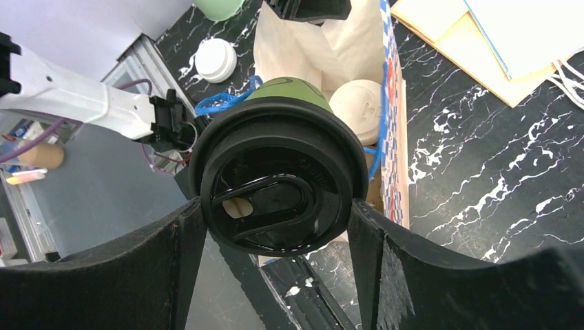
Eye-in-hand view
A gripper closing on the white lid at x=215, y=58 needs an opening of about 89 mm.
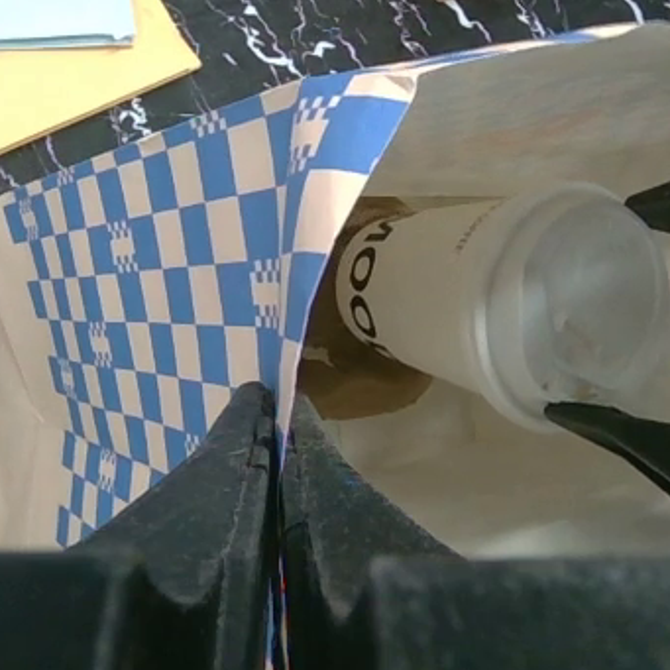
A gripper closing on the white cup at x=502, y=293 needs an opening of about 77 mm.
